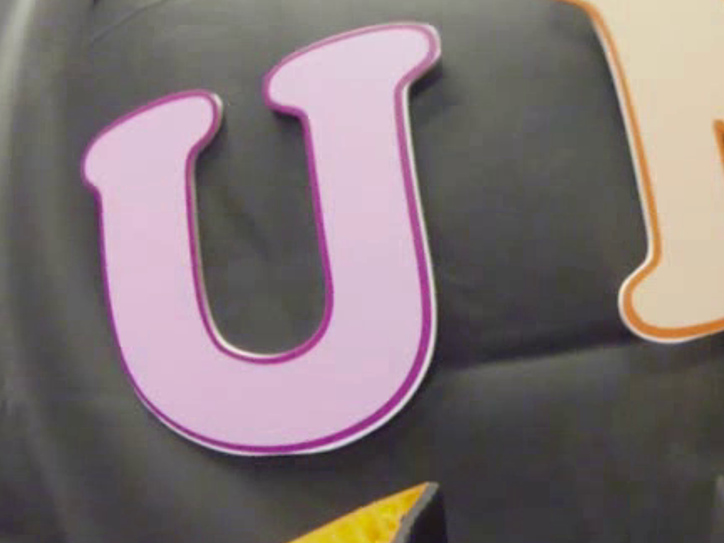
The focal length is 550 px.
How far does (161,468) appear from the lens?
38.1 centimetres

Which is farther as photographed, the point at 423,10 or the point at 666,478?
the point at 423,10

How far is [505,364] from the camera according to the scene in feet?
1.007

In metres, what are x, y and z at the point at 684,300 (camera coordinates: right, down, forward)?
(0.183, 0.020, 0.276)

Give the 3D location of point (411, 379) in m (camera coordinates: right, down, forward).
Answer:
(0.027, 0.072, 0.319)

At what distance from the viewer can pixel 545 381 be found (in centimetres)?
29.9

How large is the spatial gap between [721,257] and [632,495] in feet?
0.580

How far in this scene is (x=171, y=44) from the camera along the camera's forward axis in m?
0.434

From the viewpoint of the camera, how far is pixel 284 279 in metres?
0.361

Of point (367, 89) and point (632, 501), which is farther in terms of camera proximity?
point (367, 89)

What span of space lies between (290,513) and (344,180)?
251 mm

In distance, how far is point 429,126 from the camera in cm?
34.2

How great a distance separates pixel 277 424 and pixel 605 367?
211 millimetres

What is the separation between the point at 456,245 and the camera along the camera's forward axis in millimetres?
325

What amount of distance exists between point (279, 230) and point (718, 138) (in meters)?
0.293

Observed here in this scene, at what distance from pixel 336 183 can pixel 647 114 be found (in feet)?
0.661

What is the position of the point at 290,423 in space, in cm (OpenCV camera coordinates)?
(-5.2, 10.8, 34.2)

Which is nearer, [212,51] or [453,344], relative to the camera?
[453,344]

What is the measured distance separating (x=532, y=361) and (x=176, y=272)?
0.253m

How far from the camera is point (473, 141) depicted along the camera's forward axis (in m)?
0.332

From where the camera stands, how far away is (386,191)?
33.5cm
